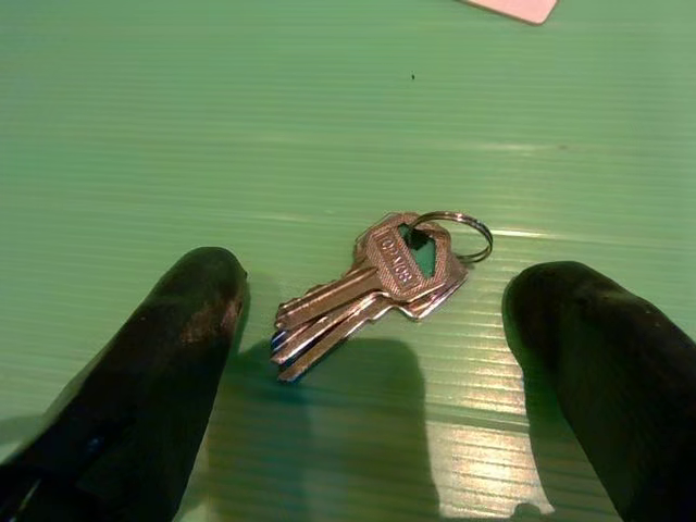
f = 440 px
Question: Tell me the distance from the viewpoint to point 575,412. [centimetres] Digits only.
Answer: 9.0

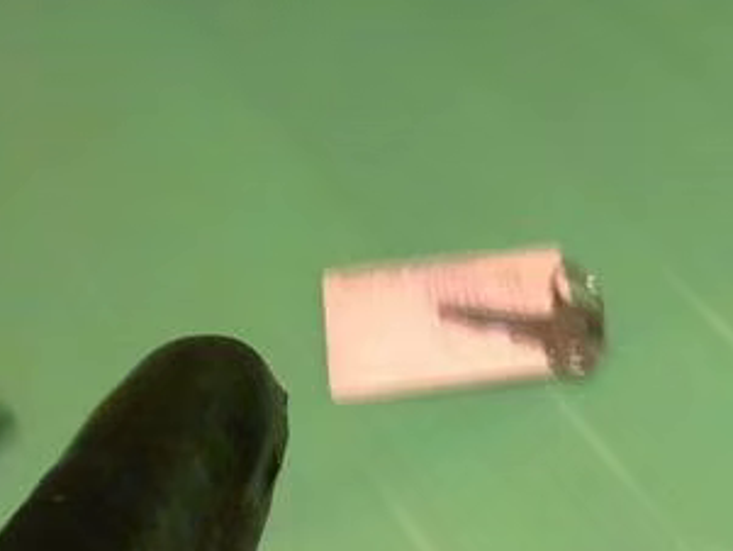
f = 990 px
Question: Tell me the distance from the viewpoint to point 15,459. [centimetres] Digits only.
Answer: 30.6

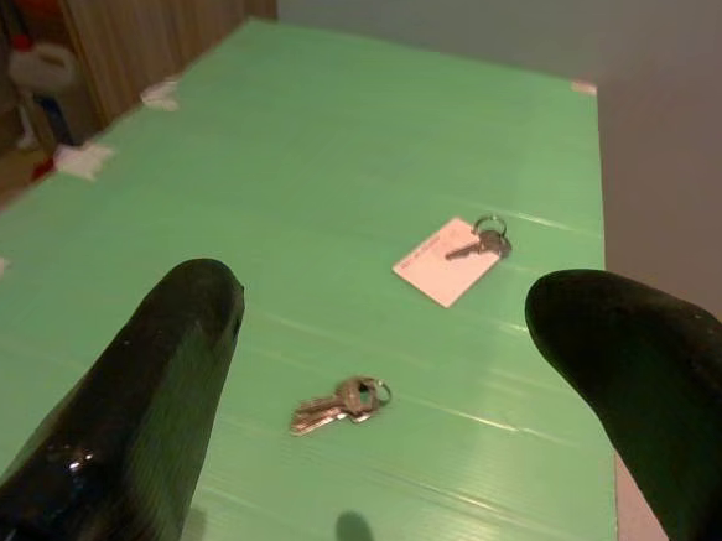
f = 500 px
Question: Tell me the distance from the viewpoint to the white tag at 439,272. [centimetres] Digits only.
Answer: 36.0

